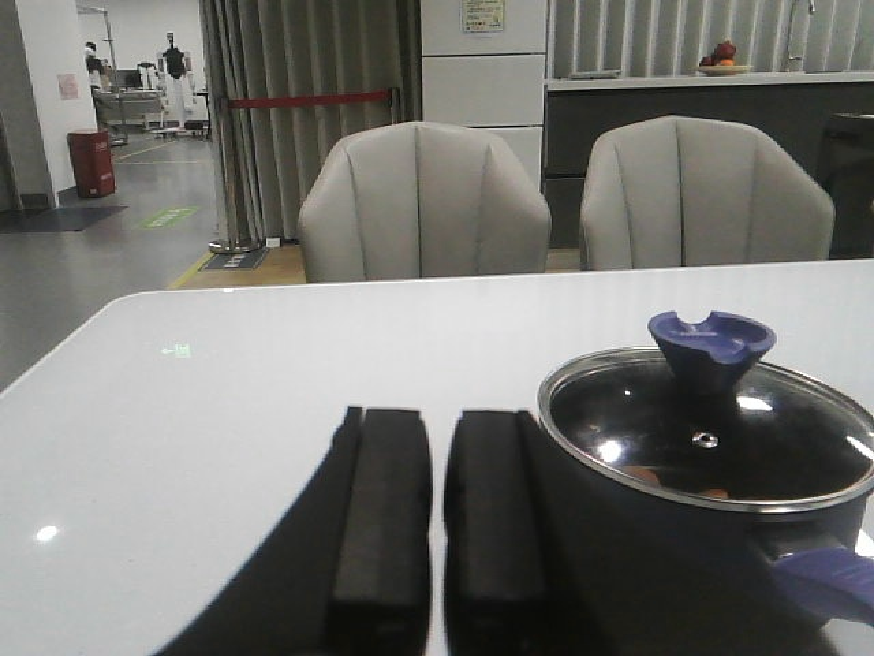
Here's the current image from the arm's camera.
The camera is 10.5 inches above the table.
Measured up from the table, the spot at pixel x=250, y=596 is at 8.6 inches.
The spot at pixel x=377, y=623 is 8.3 inches above the table.
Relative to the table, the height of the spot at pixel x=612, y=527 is 8.5 inches.
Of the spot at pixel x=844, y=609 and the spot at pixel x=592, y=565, the spot at pixel x=844, y=609 is lower.
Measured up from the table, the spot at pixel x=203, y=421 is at 0.0 inches.
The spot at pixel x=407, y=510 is 8.4 inches above the table.
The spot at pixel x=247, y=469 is 0.0 inches above the table.
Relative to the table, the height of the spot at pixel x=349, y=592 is 8.4 inches.
